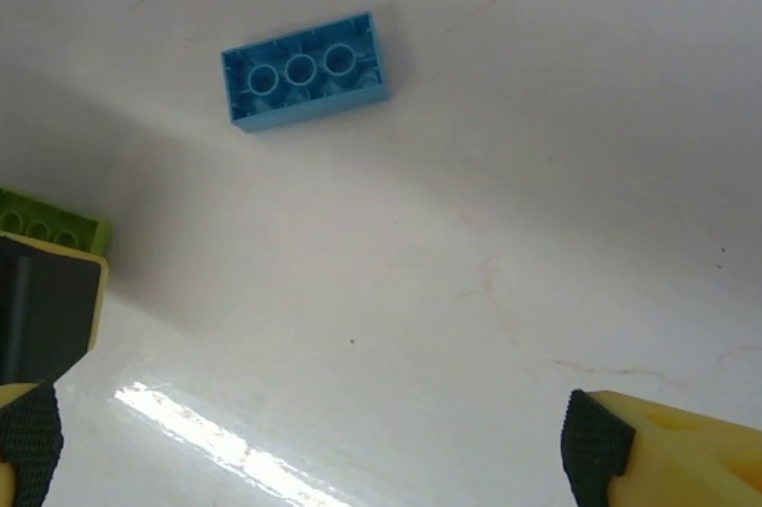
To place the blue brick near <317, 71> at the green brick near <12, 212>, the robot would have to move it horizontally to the left in the image.
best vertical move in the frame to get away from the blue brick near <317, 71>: down
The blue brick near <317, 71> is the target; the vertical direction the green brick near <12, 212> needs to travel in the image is up.
